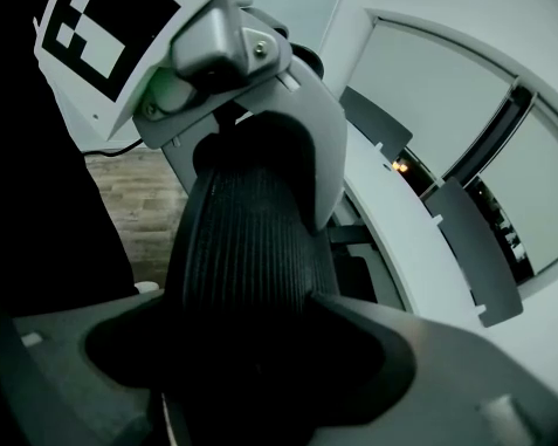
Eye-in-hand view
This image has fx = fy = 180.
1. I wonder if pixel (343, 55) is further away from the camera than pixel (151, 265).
yes
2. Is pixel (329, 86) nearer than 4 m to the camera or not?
yes
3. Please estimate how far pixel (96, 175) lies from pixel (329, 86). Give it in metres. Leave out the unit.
2.397
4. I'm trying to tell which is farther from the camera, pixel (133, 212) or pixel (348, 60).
pixel (348, 60)
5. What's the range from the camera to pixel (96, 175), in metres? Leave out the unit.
0.997
